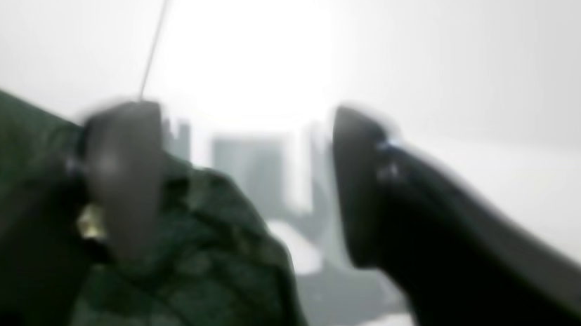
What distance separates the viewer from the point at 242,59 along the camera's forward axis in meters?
0.170

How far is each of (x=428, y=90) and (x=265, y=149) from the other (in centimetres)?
7.7

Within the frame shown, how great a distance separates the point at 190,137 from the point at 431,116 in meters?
0.110

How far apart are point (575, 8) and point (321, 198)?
139 mm

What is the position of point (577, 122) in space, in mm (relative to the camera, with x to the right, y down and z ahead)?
(129, -19, 190)

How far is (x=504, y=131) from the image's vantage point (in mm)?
188

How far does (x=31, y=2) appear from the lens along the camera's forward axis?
0.511 ft

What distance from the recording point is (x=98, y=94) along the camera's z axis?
6.50 inches

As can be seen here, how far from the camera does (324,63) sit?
17.4cm

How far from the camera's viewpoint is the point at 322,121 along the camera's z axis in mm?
178

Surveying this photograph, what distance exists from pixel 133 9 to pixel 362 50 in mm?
102

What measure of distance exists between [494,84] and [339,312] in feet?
0.418

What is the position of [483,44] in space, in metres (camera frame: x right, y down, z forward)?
(0.084, -0.052, 0.181)

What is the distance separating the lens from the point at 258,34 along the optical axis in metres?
0.169

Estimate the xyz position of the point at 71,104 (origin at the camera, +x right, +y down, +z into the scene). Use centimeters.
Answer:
(-10.0, -2.7, 16.4)

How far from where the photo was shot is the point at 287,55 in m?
0.171

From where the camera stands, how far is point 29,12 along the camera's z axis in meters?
0.156
